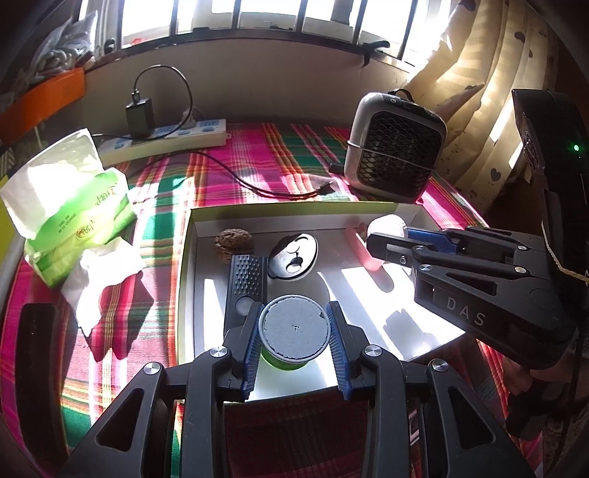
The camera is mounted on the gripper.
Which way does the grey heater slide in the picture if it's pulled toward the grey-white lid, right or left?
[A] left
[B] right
A
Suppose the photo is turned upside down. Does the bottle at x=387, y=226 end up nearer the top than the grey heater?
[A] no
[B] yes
B
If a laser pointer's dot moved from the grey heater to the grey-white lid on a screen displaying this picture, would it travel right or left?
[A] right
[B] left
B
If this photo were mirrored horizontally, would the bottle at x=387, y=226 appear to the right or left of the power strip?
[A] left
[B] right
A
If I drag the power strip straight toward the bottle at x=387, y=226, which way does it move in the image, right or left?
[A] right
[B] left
A
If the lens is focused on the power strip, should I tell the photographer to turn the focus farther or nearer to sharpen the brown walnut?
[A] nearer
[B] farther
A
